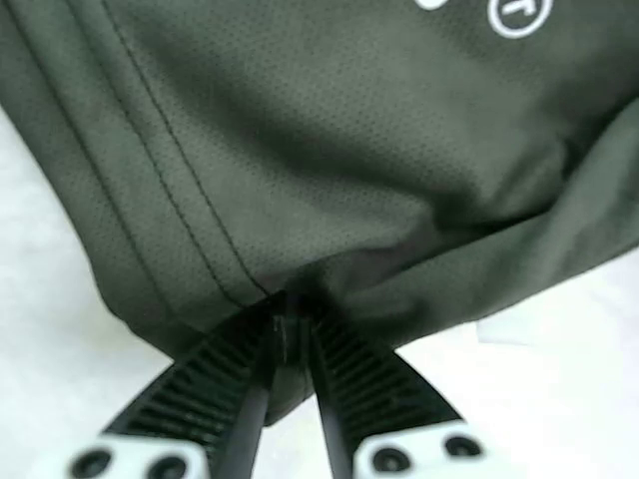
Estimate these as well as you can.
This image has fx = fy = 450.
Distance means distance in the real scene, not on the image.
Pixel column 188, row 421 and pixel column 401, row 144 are 6.8 centimetres apart.
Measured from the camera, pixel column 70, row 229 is 11.4 centimetres away.
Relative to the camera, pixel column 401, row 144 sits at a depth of 9.5 centimetres.
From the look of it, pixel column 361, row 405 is 8.3 centimetres from the camera.
